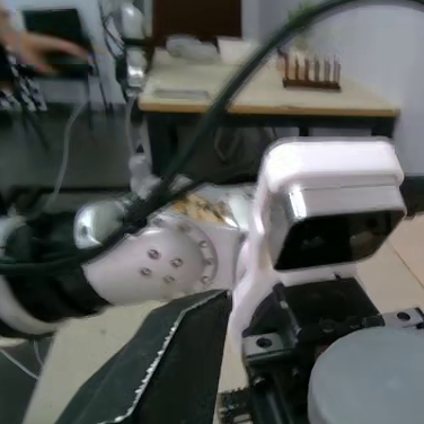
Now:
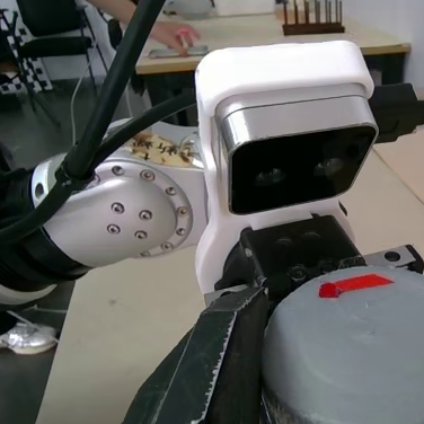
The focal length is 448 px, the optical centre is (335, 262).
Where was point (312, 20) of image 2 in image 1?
[312, 77]
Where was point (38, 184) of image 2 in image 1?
[83, 226]
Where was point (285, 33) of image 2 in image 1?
[286, 86]
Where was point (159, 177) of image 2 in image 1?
[194, 231]
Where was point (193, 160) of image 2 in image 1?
[226, 219]
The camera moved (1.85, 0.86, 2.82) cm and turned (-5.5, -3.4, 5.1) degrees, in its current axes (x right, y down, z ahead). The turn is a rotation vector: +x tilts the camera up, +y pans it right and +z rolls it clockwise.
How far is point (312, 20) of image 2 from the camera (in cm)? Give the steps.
In image 1: (312, 77)
Lens distortion: small
Without the rotation = (312, 77) rotated by (5.5, 3.4, -5.1) degrees = (319, 27)
Parallax in x = 319 − 312 = 7 px, too small to triangulate
Depth by eye ≈ 133.4 cm
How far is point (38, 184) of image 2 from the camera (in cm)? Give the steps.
In image 1: (83, 226)
Lens distortion: small
Without the rotation = (83, 226) rotated by (5.5, 3.4, -5.1) degrees = (111, 205)
Parallax in x = 111 − 38 = 73 px
Pixels from centre = 111 − 335 = -224 px
Depth = (focal length × move right − pixels from centre × move ahead) ÷ parallax = (448 × 1.85 − (-224) × 2.82) ÷ 73 = (828.8 − (-631.68)) ÷ 73 = 1460.48 ÷ 73 = 20.0 cm
